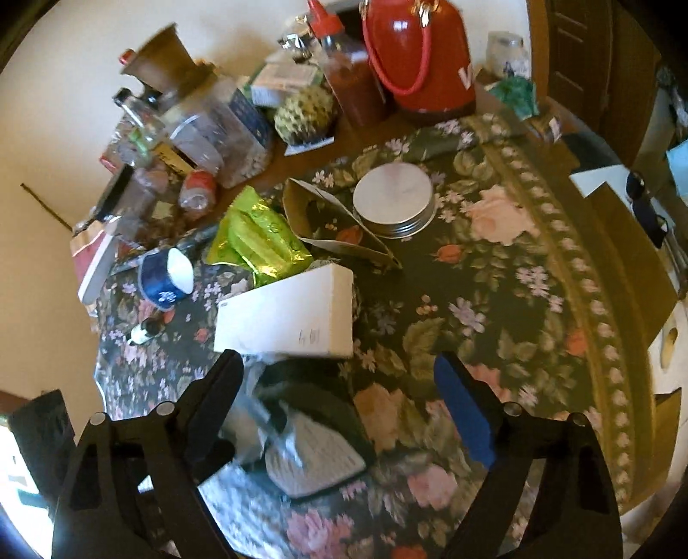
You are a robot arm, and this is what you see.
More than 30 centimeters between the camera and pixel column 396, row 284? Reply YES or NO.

NO

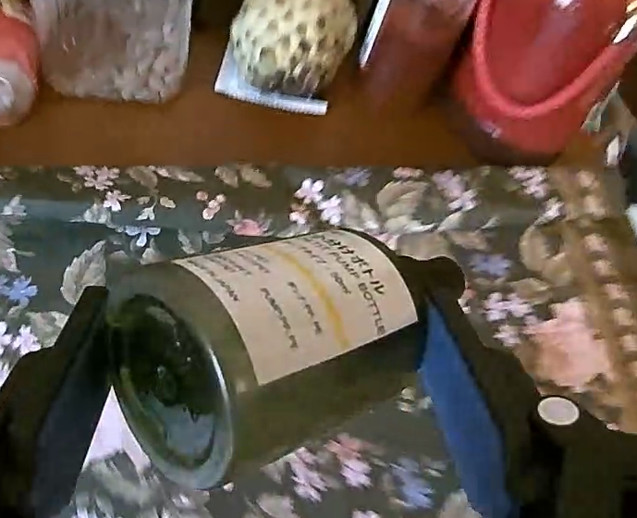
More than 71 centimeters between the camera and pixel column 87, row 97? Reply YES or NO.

NO

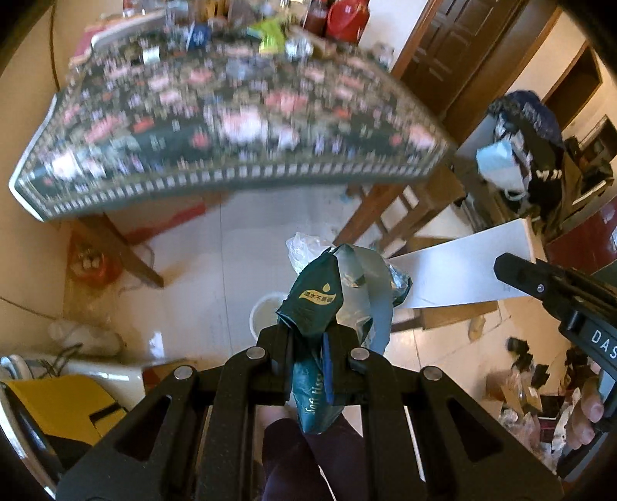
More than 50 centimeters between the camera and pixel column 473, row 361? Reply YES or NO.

YES

